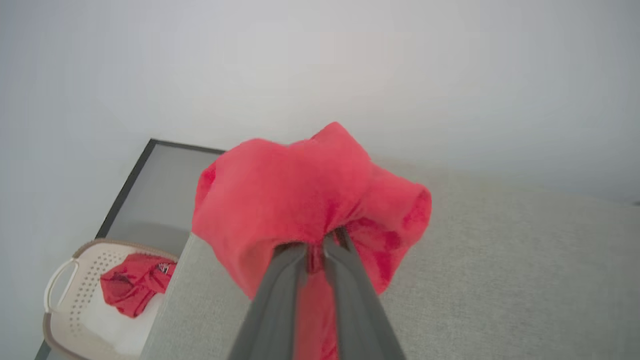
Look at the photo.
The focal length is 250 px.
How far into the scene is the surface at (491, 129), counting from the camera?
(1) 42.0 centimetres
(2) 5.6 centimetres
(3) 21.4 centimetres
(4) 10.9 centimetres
1
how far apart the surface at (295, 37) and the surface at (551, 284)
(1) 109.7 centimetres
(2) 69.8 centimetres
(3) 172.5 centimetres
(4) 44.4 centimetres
4
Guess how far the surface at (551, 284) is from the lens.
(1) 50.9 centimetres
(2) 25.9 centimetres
2
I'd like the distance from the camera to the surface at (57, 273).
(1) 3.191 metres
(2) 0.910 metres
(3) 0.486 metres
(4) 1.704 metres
3
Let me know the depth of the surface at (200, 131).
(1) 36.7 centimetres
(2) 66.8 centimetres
2
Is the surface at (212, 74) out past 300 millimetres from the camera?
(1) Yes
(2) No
1
